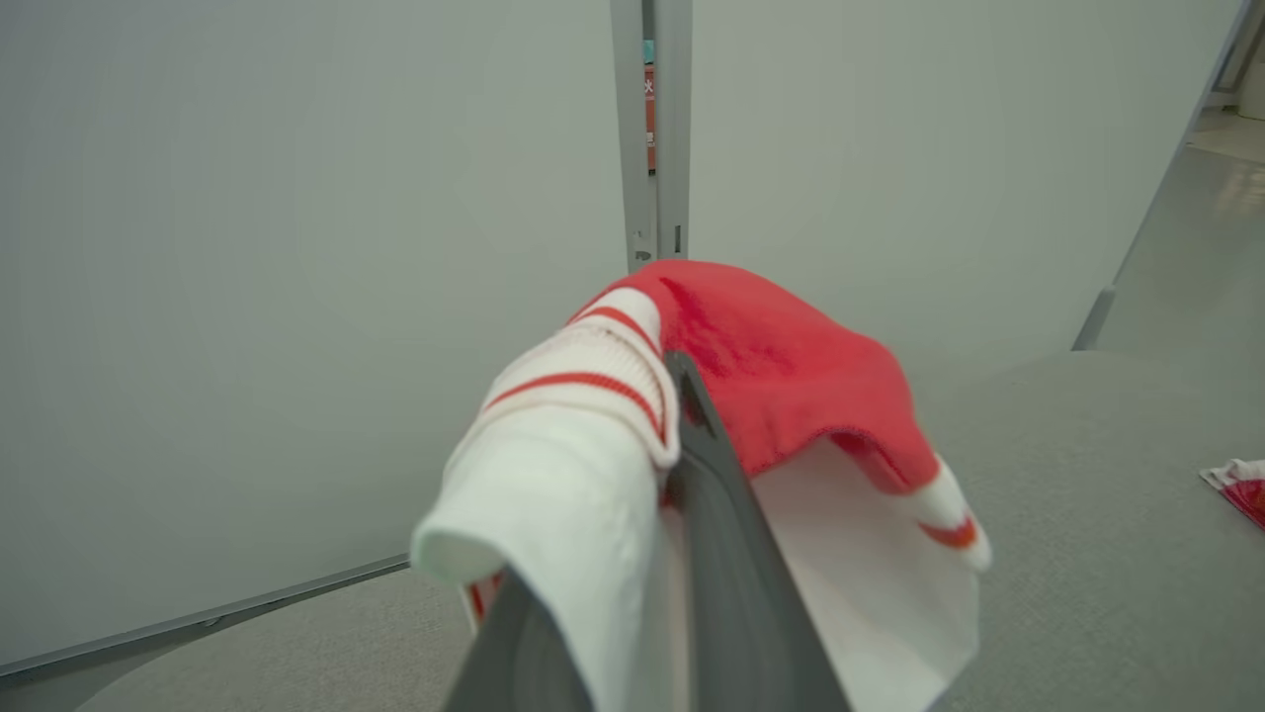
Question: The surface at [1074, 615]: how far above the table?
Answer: ~0.0 cm

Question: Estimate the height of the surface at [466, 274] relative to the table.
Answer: ~14.5 cm

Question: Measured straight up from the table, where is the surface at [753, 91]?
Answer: ~30.3 cm

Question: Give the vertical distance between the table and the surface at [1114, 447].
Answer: ~0.0 cm

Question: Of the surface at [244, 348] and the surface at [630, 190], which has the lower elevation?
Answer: the surface at [244, 348]

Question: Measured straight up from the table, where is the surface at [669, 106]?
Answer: ~29.4 cm

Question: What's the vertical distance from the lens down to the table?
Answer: ~32.0 cm

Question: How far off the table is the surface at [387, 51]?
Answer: ~35.3 cm

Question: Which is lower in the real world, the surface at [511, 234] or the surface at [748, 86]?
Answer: the surface at [511, 234]

